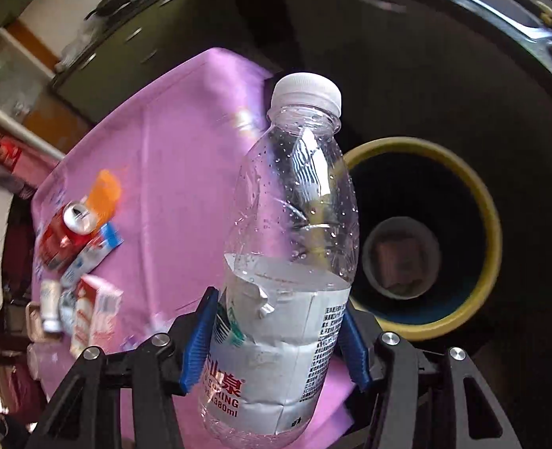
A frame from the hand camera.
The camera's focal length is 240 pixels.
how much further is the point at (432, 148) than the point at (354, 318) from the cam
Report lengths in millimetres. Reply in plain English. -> The gap is 161 mm.
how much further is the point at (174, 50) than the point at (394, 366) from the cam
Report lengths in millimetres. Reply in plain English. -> The gap is 1217 mm.
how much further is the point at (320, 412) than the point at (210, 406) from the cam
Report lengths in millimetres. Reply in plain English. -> The gap is 74 mm.
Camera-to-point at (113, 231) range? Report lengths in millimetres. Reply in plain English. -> I'd say 268 mm.
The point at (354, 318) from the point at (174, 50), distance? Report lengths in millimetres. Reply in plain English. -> Around 1877 mm.
